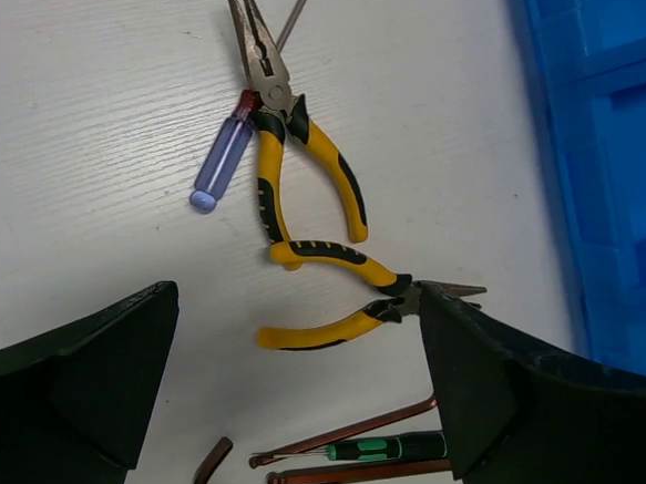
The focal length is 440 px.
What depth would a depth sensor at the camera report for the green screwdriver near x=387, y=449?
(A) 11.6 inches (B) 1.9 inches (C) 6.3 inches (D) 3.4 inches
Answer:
A
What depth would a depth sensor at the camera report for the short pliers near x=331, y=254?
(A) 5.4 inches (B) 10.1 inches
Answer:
B
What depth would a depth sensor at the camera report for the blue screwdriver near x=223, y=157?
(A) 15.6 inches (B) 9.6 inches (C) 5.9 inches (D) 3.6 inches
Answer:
B
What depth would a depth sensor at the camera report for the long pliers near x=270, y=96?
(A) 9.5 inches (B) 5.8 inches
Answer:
A
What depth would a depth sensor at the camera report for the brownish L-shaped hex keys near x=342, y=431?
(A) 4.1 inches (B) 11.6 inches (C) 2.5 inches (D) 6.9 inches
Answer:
B
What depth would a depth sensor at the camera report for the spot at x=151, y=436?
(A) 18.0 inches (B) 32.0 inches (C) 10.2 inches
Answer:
C
